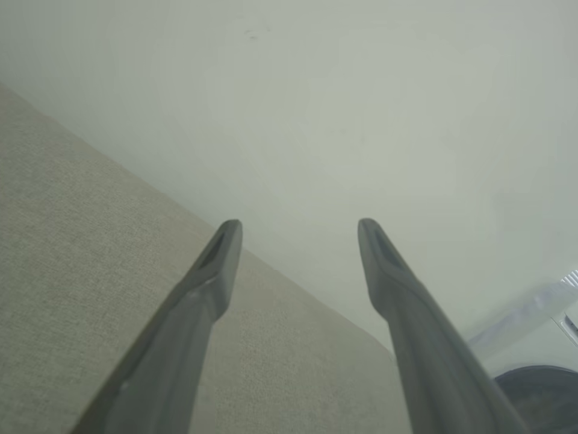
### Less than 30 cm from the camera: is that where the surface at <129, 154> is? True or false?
false

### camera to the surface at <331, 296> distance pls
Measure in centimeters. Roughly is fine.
86 cm

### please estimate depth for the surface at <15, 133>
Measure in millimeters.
308 mm

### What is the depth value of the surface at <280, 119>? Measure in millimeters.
587 mm

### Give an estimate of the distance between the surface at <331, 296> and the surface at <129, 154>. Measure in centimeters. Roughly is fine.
63 cm

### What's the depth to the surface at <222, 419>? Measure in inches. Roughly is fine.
10 in

